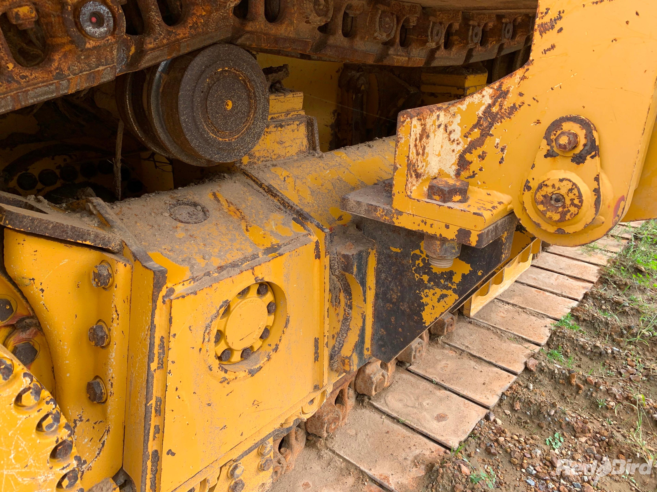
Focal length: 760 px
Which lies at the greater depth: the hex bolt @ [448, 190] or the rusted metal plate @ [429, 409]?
the rusted metal plate
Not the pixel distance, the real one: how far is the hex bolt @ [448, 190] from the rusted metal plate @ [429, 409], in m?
~0.74 meters
